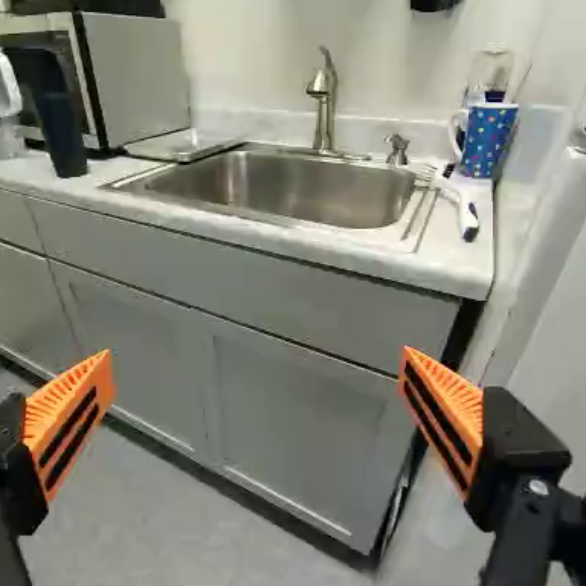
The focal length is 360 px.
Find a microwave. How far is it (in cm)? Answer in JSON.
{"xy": [103, 80], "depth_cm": 86.5}
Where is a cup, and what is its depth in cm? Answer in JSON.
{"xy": [486, 124], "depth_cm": 71.6}
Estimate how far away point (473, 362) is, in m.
0.418
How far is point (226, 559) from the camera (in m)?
0.885
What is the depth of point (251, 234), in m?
0.574
